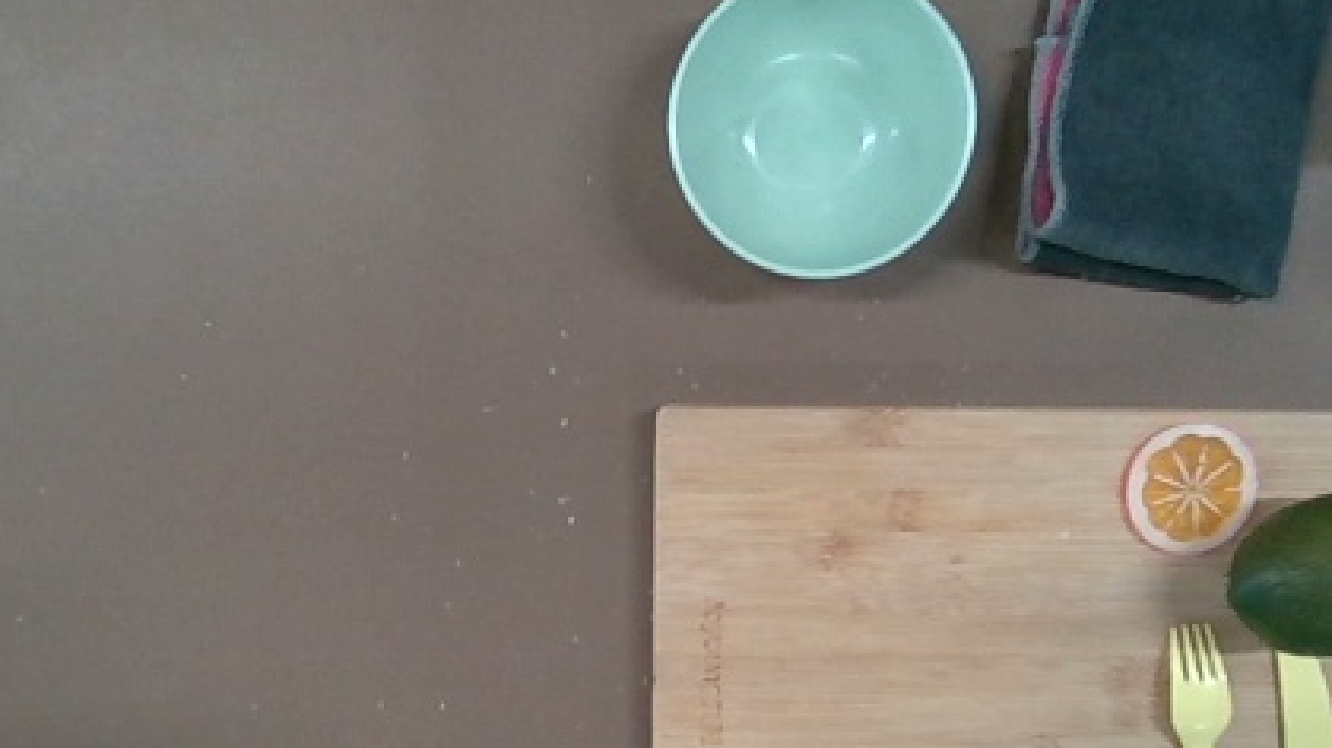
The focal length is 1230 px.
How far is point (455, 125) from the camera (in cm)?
53.7
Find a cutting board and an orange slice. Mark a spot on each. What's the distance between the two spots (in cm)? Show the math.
Cutting board: at (911, 603), depth ≈ 54.8 cm
Orange slice: at (1194, 486), depth ≈ 53.0 cm
Gap in the image plane ≈ 13.0 cm
Depth gap = 54.8 - 53.0 = 1.8 cm
Total distance = sqrt(gap in the image plane^2 + depth gap^2) = sqrt(13.0^2 + 1.8^2) = 13.1 cm
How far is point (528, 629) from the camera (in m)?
0.57
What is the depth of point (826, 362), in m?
0.55
